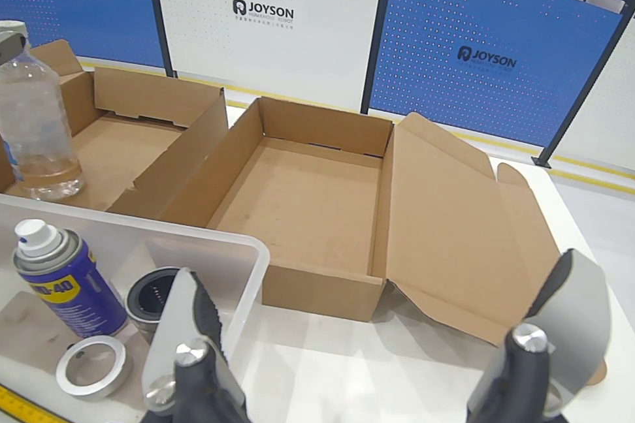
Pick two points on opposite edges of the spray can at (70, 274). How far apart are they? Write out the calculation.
Real size: about 4.4 cm
Edges: (42, 298), (92, 256)
Size in pixels = sqrt((92 - 42)^2 + (298 - 256)^2) = 65 px
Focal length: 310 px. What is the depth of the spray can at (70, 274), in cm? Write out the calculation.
Depth = focal length * real size / size in pixels = 310 * 4.4 / 65 = 21.0 cm
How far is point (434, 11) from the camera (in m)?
1.866
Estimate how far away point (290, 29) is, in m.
2.014
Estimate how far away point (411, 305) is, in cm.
33.8
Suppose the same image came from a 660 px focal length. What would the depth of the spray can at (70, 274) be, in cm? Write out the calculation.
Depth = focal length * real size / size in pixels = 660 * 4.4 / 65 = 44.7 cm
